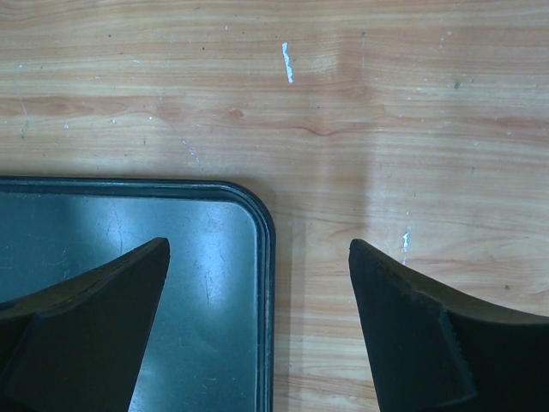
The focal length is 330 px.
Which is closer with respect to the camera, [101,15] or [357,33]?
[357,33]

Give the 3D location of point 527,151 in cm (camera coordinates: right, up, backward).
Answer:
(15.9, 3.3, -20.5)

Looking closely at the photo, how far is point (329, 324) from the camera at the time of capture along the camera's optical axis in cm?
23.9

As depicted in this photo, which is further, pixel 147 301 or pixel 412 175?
pixel 412 175

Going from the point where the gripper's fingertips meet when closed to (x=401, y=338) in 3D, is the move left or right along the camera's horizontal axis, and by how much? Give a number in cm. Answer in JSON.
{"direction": "right", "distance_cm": 4.2}

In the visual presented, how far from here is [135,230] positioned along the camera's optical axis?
0.825 feet

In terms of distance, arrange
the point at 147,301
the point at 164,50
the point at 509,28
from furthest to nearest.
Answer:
the point at 164,50, the point at 509,28, the point at 147,301

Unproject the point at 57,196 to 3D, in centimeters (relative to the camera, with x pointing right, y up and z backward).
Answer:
(-16.7, 0.5, -25.7)

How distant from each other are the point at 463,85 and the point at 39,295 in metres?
0.24

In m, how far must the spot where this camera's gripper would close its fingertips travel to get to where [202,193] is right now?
0.10

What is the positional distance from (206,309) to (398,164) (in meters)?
0.17

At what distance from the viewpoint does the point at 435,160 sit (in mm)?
214

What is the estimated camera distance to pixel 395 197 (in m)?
0.22

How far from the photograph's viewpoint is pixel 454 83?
0.677 feet

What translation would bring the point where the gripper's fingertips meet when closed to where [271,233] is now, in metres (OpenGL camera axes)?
(0.006, 0.001, -0.066)

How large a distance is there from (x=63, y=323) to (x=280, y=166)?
17.2cm

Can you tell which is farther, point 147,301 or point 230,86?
point 230,86

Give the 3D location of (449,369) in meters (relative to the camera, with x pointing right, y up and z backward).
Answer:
(0.036, -0.033, -0.066)

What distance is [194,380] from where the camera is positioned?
26.0cm

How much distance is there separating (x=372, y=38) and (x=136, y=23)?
0.16 m

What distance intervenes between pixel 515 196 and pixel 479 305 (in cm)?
17.3

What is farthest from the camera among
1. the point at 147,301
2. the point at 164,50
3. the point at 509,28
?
the point at 164,50

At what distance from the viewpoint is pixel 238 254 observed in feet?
0.79

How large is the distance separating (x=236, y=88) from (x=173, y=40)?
0.183 feet

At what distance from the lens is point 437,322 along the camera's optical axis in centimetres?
7.2

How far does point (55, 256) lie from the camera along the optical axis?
264 millimetres

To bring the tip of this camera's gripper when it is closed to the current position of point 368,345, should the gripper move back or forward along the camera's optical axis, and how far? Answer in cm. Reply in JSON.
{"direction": "back", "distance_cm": 2.8}
